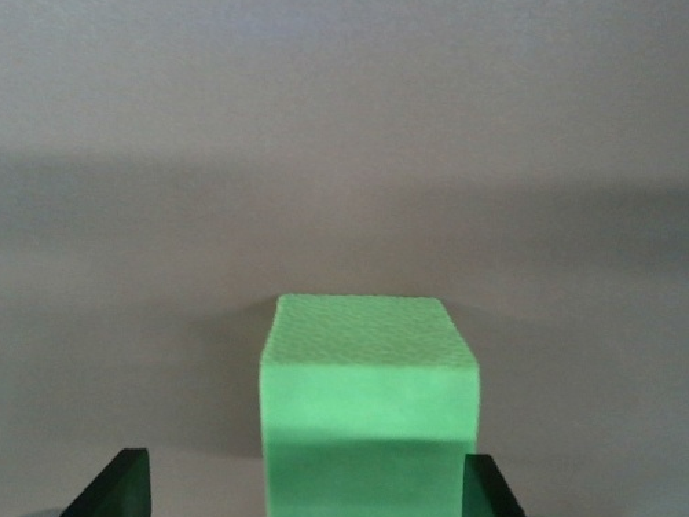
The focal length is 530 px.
the spot at pixel (178, 158) observed depth: 0.178m
green block in frame: yes
